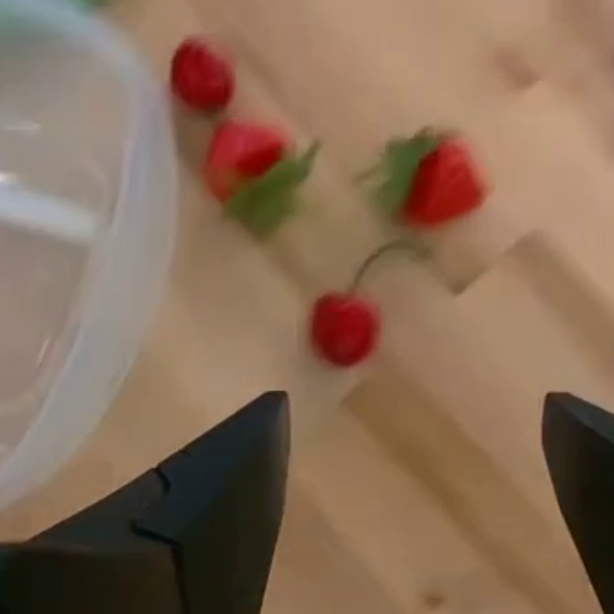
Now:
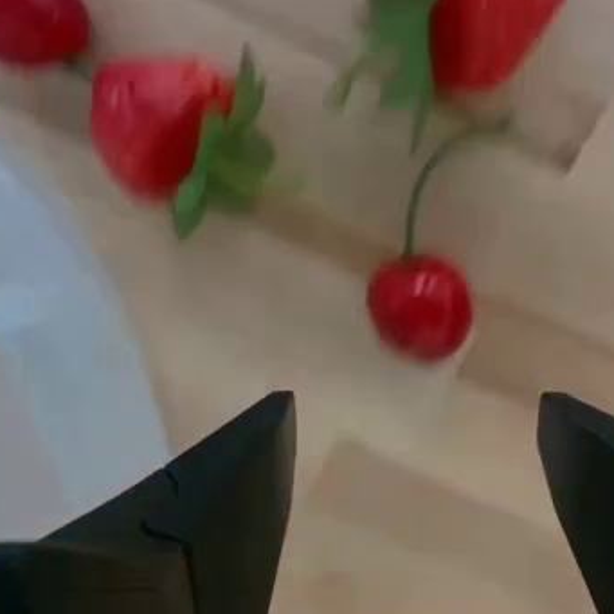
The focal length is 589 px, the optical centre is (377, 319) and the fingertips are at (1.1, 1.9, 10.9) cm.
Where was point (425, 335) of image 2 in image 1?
[344, 340]
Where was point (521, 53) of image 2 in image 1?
[451, 215]
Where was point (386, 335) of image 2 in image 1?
[313, 338]
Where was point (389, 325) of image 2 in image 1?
[320, 329]
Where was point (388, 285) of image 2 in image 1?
[332, 298]
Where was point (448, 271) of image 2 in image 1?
[369, 312]
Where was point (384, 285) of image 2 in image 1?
[328, 303]
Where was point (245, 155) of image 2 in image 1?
[277, 203]
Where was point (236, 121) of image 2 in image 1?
[273, 178]
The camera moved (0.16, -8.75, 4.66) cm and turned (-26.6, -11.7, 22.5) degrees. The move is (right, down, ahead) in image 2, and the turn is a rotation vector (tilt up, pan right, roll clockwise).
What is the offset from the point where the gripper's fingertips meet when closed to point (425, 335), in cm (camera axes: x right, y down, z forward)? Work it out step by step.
Match in image 1: (344, 340)
Lens distortion: small
Corrected for the turn = (344, 340) rotated by (26.6, 11.7, -22.5) degrees = (420, 43)
Parallax in y = 43 − 335 = -292 px
Pixels from centre = 43 − 319 = -276 px
Depth = (focal length × move down − pixels from centre × move ahead) ÷ parallax = (589 × (-8.75) − (-276) × 4.66) ÷ (-292) = (-5153.75 − (-1286.16)) ÷ (-292) = -3867.59 ÷ (-292) = 13.2 cm
Right of the camera = (x − centre x) × depth ÷ focal length = (425 − 377) × 13.2 ÷ 589 = 1.1 cm
Down from the camera = (y − centre y) × depth ÷ focal length = (335 − 319) × 13.2 ÷ 589 = 0.4 cm
From the fingertips = (right, down, depth) − fingertips = (1.1, 0.4, 13.2) − (1.1, 1.9, 10.9) = (0.0, -1.5, 2.3) cm
Would the fingertips close on that exact spot? no
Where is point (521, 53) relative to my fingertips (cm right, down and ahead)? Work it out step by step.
Match in image 1: (451, 215)
Lens distortion: small
Corrected for the turn = (451, 215) rotated by (26.6, 11.7, -22.5) degrees = (487, -183)
Parallax in y = -183 − 53 = -236 px
Pixels from centre = -183 − 319 = -502 px
Depth = (focal length × move down − pixels from centre × move ahead) ÷ parallax = (589 × (-8.75) − (-502) × 4.66) ÷ (-236) = (-5153.75 − (-2339.32)) ÷ (-236) = -2814.43 ÷ (-236) = 11.9 cm
Right of the camera = (x − centre x) × depth ÷ focal length = (521 − 377) × 11.9 ÷ 589 = 2.9 cm
Down from the camera = (y − centre y) × depth ÷ focal length = (53 − 319) × 11.9 ÷ 589 = -5.4 cm
From the fingertips = (right, down, depth) − fingertips = (2.9, -5.4, 11.9) − (1.1, 1.9, 10.9) = (1.8, -7.3, 1.0) cm
Would the fingertips close on that exact spot? no
